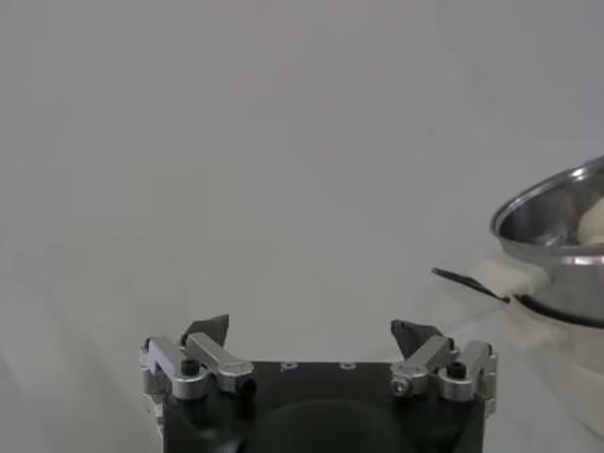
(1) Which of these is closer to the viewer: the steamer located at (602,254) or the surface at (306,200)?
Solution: The steamer located at (602,254).
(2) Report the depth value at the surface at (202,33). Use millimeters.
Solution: 642 millimeters.
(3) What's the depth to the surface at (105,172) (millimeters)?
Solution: 681 millimeters.
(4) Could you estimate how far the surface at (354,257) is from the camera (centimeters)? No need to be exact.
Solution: 70 centimeters.
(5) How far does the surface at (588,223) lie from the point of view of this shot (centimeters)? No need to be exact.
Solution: 44 centimeters.
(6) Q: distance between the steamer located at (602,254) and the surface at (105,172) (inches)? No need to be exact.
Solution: 27 inches.
